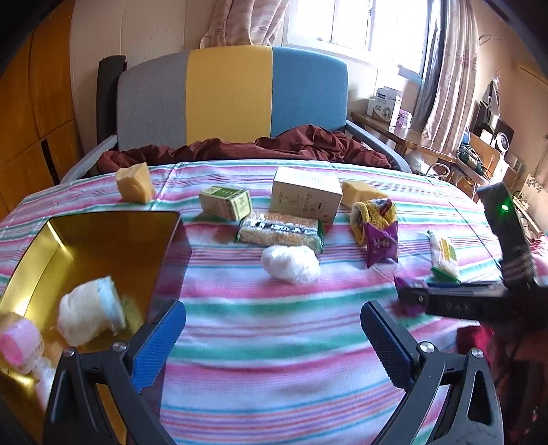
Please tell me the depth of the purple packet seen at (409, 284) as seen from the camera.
18.9cm

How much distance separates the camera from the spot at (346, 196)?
32.1cm

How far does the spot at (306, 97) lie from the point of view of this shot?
78.5cm

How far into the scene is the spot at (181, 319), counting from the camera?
10.3cm

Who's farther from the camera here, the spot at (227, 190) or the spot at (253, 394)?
The spot at (227, 190)

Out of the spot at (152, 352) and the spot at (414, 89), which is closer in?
The spot at (152, 352)

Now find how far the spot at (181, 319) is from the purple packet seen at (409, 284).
21.8cm

